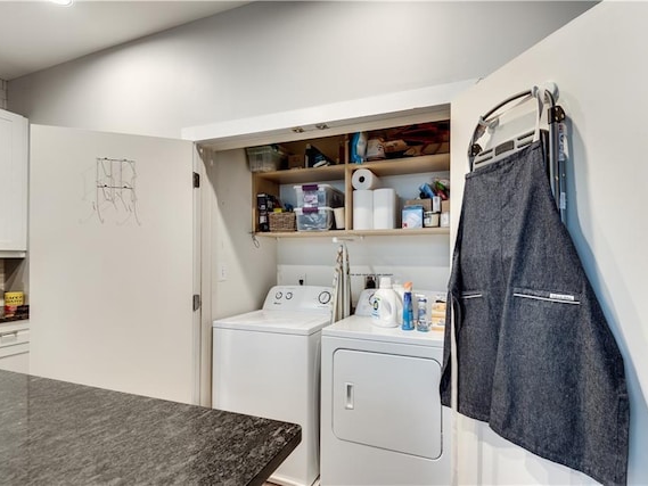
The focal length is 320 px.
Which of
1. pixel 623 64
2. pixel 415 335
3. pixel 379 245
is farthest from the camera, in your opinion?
pixel 379 245

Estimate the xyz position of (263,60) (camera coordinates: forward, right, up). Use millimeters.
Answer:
(1848, -338, 1035)

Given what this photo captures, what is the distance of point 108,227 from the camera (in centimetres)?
184

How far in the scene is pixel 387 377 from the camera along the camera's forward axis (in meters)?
1.62

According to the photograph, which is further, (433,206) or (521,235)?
(433,206)

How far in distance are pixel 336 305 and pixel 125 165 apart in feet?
4.86

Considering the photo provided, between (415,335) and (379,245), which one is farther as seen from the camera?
(379,245)

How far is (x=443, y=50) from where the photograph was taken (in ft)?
4.68

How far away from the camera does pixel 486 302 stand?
1092 mm

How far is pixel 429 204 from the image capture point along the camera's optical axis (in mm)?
2015

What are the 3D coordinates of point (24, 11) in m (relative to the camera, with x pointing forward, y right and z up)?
(2.08, -1.84, 1.42)

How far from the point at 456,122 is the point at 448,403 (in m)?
1.16

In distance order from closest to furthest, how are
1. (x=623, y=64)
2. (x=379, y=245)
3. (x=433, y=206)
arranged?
1. (x=623, y=64)
2. (x=433, y=206)
3. (x=379, y=245)

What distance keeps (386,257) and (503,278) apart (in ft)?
4.36

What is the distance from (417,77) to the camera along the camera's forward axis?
148 cm

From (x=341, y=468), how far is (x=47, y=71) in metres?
3.64

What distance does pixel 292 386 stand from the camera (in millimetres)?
1865

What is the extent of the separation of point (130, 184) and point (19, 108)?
200 cm

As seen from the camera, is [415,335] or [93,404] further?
[415,335]

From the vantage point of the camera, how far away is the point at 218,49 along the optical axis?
1.98 meters

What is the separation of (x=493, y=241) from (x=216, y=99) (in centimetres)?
175

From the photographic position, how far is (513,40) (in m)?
1.30

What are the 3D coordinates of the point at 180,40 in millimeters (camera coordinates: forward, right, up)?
(2094, -905, 1287)
